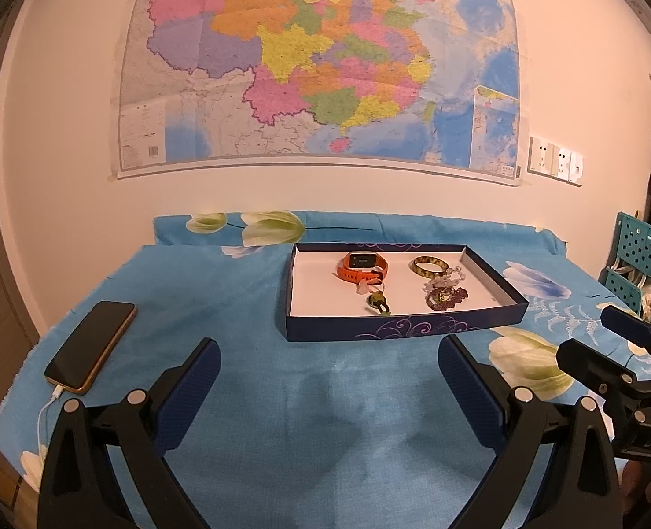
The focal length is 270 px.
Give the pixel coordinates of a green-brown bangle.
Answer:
(427, 265)

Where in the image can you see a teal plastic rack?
(634,263)

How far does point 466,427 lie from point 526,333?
171 millimetres

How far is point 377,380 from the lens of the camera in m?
0.221

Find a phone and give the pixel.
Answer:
(92,341)

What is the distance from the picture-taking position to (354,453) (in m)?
0.157

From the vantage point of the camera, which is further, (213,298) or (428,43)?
(428,43)

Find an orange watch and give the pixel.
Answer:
(361, 265)

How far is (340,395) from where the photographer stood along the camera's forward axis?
0.206 meters

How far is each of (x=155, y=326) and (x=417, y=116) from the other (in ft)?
1.785

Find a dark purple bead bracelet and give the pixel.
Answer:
(446, 298)

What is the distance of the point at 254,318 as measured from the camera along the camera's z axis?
29.4 cm

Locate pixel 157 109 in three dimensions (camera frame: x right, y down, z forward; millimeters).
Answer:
(-348, -318, 411)

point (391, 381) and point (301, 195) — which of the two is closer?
point (391, 381)

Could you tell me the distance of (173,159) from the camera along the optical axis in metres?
0.463

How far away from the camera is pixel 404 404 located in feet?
0.644

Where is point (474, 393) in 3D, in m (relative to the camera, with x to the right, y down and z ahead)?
(0.050, 0.043, 0.073)

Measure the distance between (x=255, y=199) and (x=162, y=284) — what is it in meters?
0.250

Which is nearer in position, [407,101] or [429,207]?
[407,101]

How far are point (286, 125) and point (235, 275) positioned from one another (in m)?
0.288

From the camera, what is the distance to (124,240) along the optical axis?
0.529 metres

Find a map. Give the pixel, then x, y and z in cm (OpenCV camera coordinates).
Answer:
(318, 74), at (-1.4, -34.6, 40.5)

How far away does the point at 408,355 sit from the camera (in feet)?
0.816
